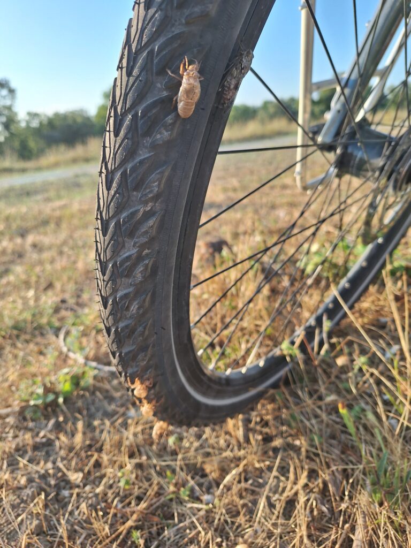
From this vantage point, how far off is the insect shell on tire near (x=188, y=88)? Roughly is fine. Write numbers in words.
Twenty centimetres
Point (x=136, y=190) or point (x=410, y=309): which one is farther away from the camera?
Point (x=410, y=309)
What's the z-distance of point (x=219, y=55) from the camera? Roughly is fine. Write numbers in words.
Twenty centimetres
